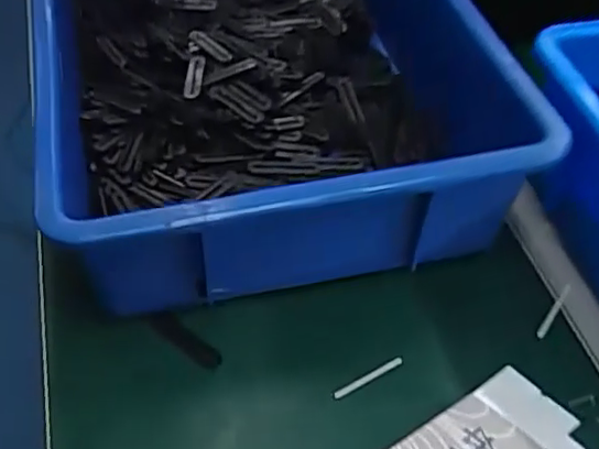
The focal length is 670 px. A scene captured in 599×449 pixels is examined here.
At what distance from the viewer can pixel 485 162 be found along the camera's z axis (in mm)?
337

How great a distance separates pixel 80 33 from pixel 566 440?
40.4cm

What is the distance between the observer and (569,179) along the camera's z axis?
16.10 inches

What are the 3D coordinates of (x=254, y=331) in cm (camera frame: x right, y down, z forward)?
(-2.6, 6.1, 37.3)

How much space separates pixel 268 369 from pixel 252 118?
175 mm

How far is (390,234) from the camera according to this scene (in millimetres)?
372

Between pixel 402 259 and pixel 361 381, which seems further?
pixel 402 259

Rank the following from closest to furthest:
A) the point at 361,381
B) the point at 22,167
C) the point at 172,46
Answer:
the point at 361,381
the point at 172,46
the point at 22,167

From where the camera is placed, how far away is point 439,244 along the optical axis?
1.277 feet

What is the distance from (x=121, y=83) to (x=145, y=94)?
0.071ft

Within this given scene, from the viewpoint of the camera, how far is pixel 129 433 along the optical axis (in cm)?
36.6

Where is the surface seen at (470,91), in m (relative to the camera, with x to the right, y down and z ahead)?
(0.113, -0.087, 0.472)

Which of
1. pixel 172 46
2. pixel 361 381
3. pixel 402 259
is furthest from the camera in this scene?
pixel 172 46

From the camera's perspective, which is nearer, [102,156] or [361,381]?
[361,381]

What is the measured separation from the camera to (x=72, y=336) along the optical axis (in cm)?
35.6

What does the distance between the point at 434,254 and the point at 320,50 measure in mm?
191

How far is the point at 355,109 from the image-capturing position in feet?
1.538

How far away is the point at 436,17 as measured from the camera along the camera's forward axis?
0.453 metres

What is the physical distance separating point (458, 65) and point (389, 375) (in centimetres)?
22.4

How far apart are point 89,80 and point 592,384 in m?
0.361

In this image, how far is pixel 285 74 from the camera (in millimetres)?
477

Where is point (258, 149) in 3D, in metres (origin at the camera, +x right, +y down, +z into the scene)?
(-0.028, -0.048, 0.449)

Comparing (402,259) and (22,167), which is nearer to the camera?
(402,259)
